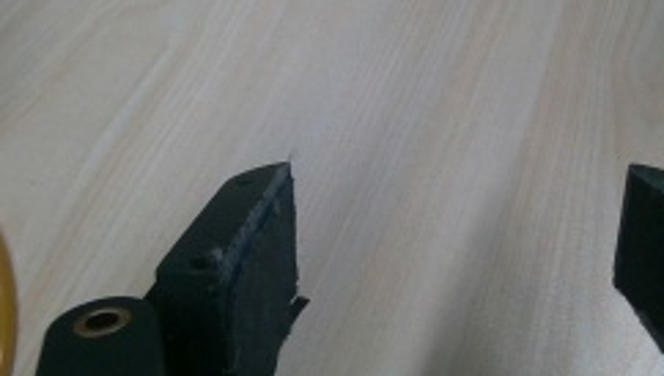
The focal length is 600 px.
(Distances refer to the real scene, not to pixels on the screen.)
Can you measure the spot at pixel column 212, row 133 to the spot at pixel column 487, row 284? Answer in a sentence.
The spot at pixel column 212, row 133 and the spot at pixel column 487, row 284 sit about 9.4 cm from each other.
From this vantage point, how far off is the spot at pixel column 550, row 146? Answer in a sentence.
Along the camera's viewing axis, the spot at pixel column 550, row 146 is 17.2 cm out.
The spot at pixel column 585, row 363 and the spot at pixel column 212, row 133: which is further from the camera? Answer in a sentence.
Looking at the spot at pixel column 585, row 363 and the spot at pixel column 212, row 133, the one further back is the spot at pixel column 212, row 133.
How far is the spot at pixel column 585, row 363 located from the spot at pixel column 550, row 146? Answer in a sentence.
The vector from the spot at pixel column 585, row 363 to the spot at pixel column 550, row 146 has a length of 6.3 cm.
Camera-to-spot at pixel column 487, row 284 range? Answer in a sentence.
In camera coordinates, the spot at pixel column 487, row 284 has a depth of 15.5 cm.
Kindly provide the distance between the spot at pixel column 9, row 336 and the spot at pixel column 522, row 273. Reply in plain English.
Straight-line distance, the spot at pixel column 9, row 336 to the spot at pixel column 522, row 273: 13.4 cm.
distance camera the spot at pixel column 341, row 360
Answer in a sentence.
From the lens, the spot at pixel column 341, row 360 is about 15.1 cm away.
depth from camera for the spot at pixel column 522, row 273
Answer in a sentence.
Judging by eye, the spot at pixel column 522, row 273 is 15.5 cm from the camera.
